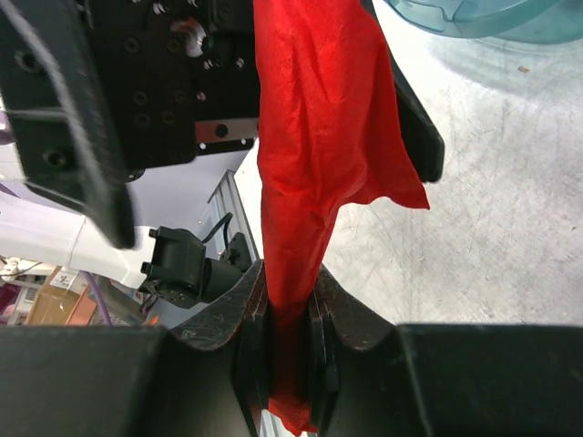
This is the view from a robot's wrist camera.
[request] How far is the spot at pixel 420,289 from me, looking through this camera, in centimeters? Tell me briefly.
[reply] The spot at pixel 420,289 sits 29.3 cm from the camera.
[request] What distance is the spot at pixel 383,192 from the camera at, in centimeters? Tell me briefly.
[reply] The estimated depth of the spot at pixel 383,192 from the camera is 11.7 cm.
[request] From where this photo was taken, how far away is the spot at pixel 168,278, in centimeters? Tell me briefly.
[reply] Seen from the camera, the spot at pixel 168,278 lies at a depth of 42.4 cm.
